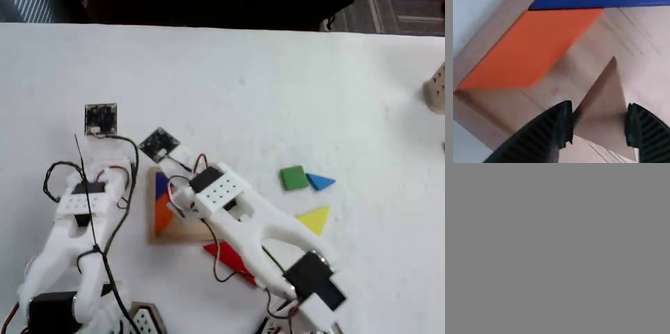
viewer distance to the orange parallelogram at (532, 46) (mm): 135
the spot at pixel (667, 103) depth from viewpoint (mm): 139
measured depth of the spot at pixel (580, 66) (mm): 141
point-to-point distance the spot at pixel (669, 2)–the orange parallelogram at (532, 46) (mm): 64
